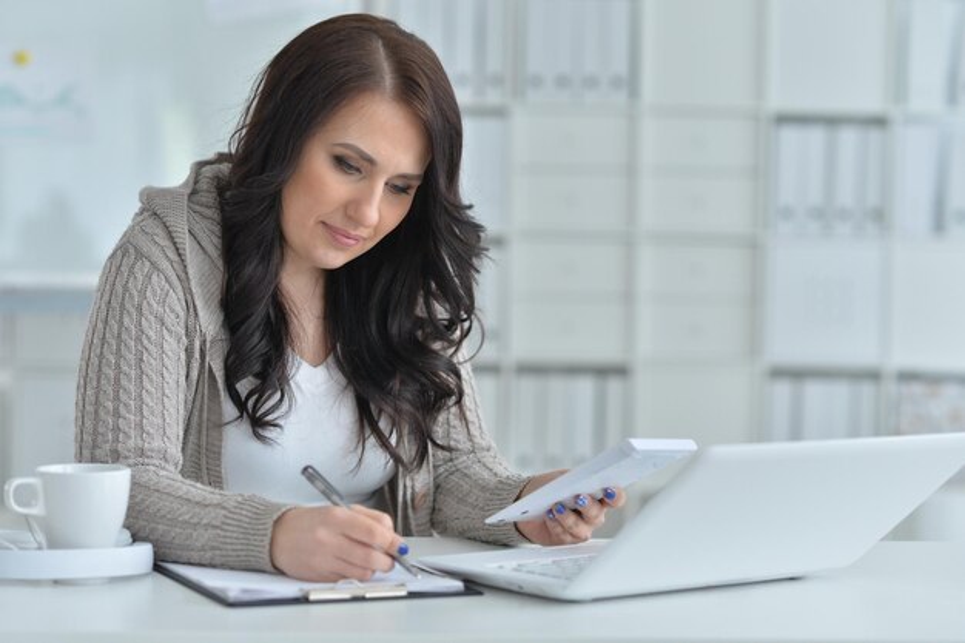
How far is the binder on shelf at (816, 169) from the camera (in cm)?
357.8
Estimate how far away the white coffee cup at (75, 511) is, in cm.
122.6
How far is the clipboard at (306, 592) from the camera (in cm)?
115.9
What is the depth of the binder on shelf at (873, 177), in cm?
357.8
